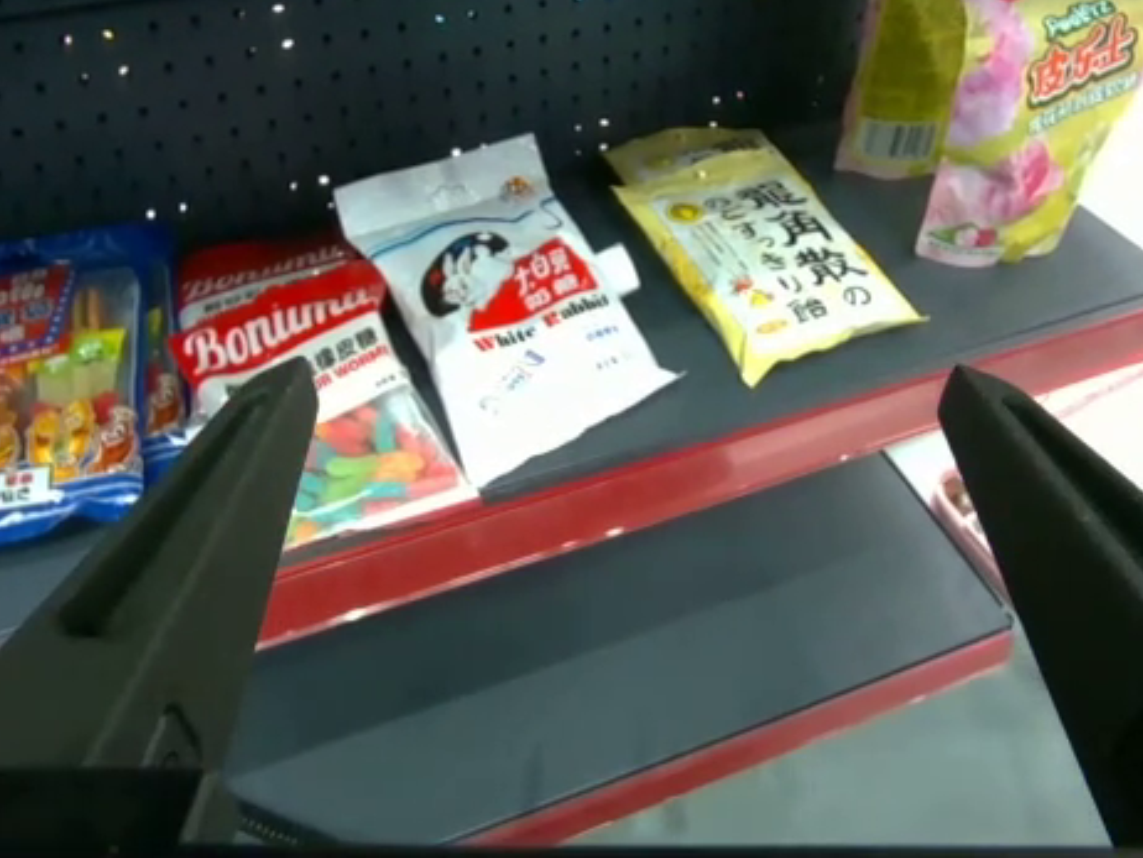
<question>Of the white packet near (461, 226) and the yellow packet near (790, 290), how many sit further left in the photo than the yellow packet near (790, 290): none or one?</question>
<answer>one</answer>
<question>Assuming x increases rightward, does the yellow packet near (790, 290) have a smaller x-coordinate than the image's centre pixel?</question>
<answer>no</answer>
